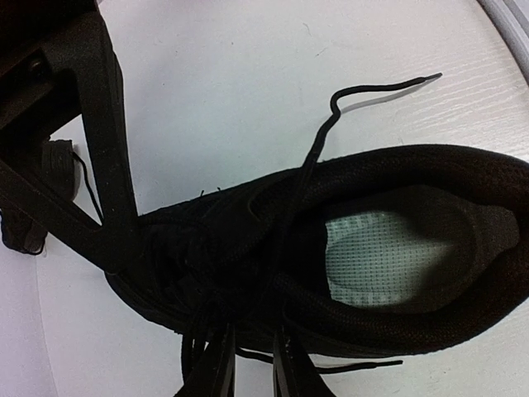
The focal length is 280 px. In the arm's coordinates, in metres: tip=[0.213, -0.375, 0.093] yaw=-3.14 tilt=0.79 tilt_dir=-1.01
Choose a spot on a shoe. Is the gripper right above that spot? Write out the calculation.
Shoe: pixel (384, 252)
Where the gripper would land: (325, 297)
Offset right in the picture ~ 0.042 m
Offset up in the picture ~ 0.030 m
Picture right, in the arm's axes = (cos(yaw), sin(yaw)) = (cos(-3.14), sin(-3.14)) = (-1.000, -0.002)
Picture up, in the arm's axes = (-sin(yaw), cos(yaw)) = (0.002, -1.000)
Move = offset right * picture right + offset up * picture up = 0.042 * (-1.000, -0.002) + 0.030 * (0.002, -1.000) = (-0.042, -0.030) m
Goal = tip + move = (0.213, -0.375) + (-0.042, -0.030) = (0.171, -0.405) m
Length of the move = sqrt((-0.042)**2 + (-0.030)**2) = 0.052 m
Lined up (within 0.02 m)? 0.052 >= 0.02, so no
